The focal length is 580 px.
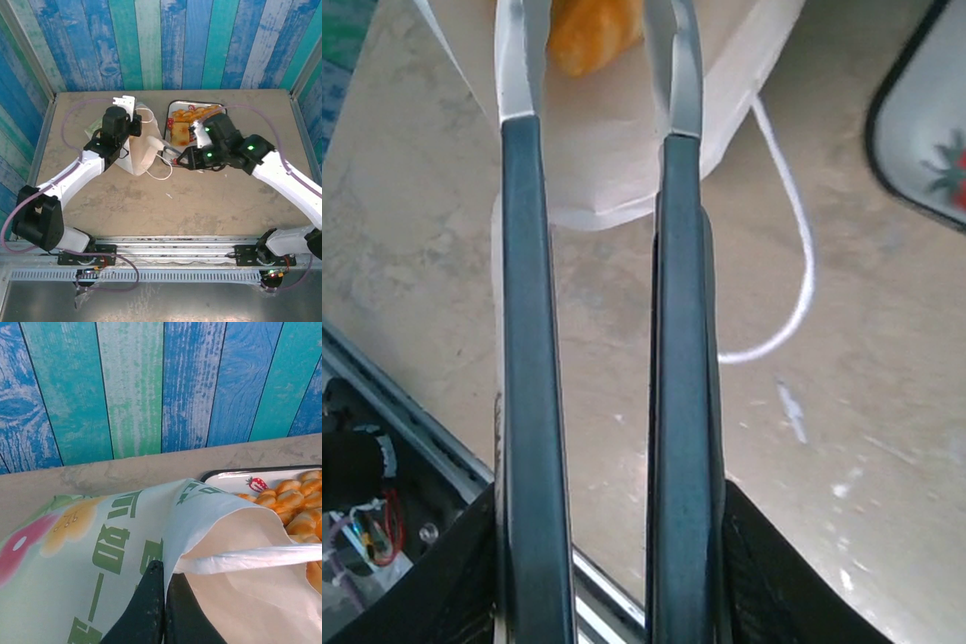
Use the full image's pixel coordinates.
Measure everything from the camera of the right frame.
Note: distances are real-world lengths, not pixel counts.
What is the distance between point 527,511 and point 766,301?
0.892ft

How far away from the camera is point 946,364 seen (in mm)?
285

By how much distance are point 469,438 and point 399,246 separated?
188 mm

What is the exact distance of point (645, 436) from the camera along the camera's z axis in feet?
1.186

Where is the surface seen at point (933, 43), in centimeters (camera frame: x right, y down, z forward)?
(14.1, -13.6, 28.8)

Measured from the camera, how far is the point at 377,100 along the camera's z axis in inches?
21.02

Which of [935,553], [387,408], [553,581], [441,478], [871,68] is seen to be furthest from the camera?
[387,408]

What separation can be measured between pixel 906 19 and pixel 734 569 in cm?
32.3

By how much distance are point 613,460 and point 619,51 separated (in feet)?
0.808

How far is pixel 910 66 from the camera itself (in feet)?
0.948

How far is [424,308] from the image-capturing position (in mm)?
475

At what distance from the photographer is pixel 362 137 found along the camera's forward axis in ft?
1.776

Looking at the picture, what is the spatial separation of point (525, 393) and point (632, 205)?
0.223 metres

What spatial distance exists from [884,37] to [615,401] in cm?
25.7

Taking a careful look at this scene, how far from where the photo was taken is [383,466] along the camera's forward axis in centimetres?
45.4

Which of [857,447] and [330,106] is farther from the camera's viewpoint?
[330,106]

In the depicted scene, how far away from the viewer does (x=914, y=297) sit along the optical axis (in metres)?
0.294

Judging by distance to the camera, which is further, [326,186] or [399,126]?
[326,186]

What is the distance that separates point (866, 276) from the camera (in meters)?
0.305

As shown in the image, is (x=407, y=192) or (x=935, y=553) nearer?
(x=935, y=553)

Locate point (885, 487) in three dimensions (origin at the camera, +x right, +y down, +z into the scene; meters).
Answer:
(0.119, 0.081, 0.293)

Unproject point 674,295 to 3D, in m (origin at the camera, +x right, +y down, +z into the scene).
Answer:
(0.005, -0.004, 0.089)

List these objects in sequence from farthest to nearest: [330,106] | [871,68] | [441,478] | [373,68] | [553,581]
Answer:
[330,106] → [373,68] → [441,478] → [871,68] → [553,581]
